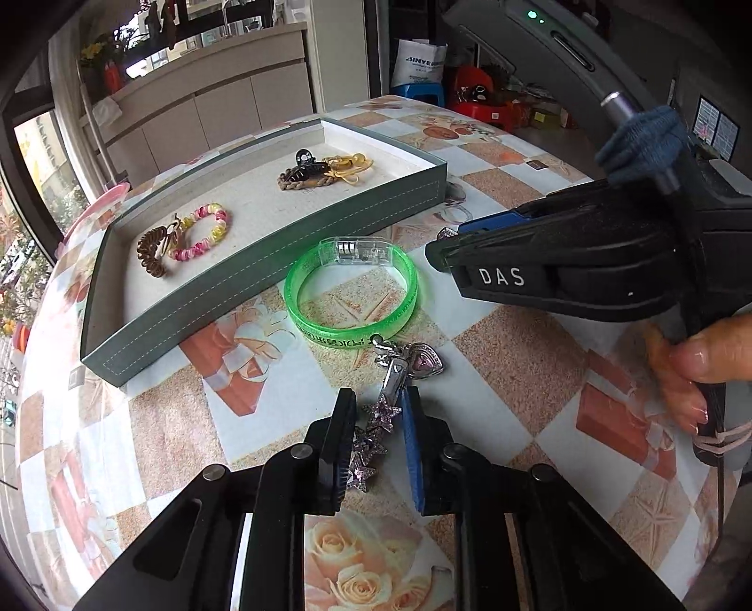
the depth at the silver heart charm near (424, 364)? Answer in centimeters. 13.4 cm
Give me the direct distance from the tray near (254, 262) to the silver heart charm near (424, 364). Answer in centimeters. 10.8 cm
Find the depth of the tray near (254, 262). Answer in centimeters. 15.1 cm
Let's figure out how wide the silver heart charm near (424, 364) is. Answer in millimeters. 15 mm
